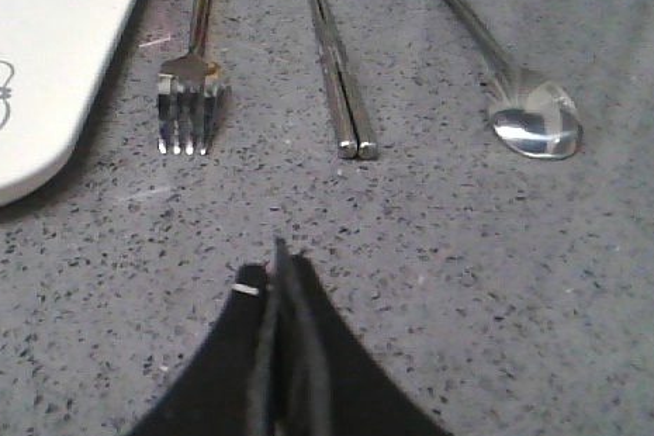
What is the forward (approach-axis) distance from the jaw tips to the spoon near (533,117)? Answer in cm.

16.5

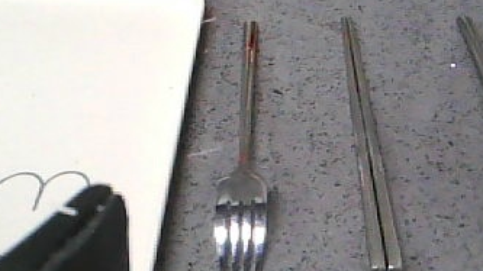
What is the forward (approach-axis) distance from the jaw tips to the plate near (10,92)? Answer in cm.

26.1

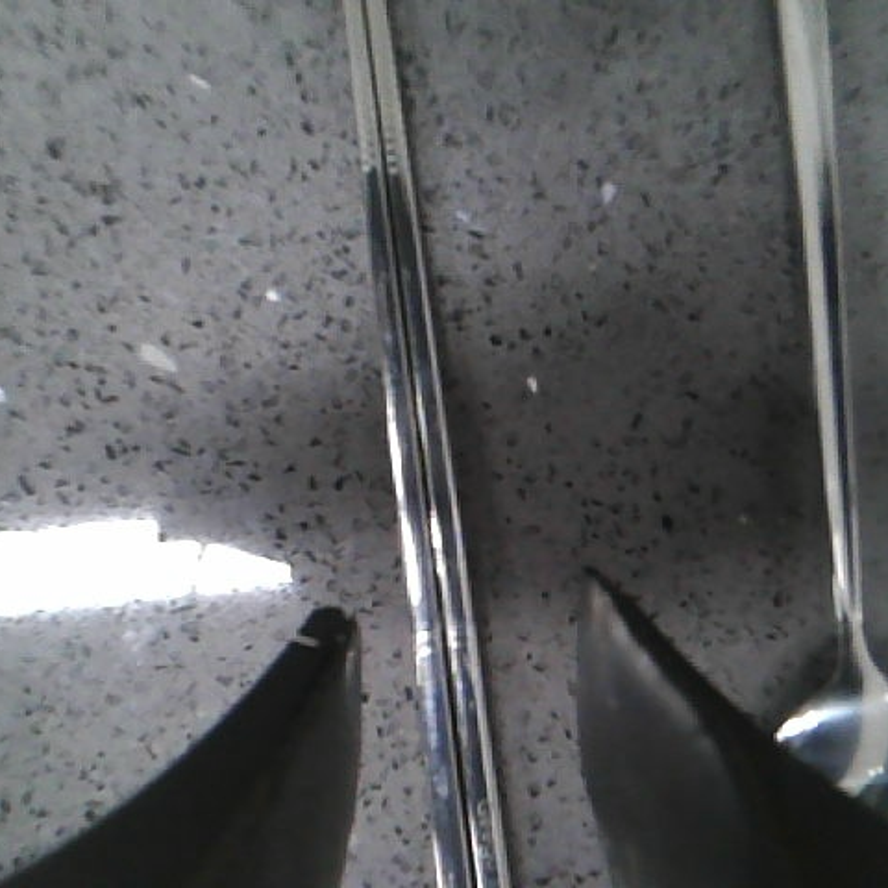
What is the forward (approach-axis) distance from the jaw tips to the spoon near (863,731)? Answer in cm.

4.9

